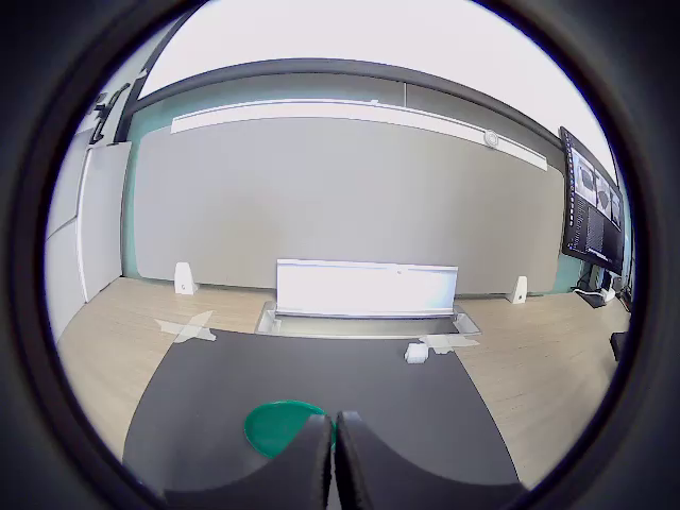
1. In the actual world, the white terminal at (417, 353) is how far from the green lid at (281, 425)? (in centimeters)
Roughly 19.6 centimeters in a straight line.
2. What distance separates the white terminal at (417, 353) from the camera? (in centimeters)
Somewhere near 35.6 centimeters.
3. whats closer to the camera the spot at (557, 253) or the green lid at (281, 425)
The green lid at (281, 425), I think.
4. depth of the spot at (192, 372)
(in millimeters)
The depth is 291 millimeters.
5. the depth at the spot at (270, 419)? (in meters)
Looks like 0.245 meters.
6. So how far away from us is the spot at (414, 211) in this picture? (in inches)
It's roughly 19.2 inches from the lens.
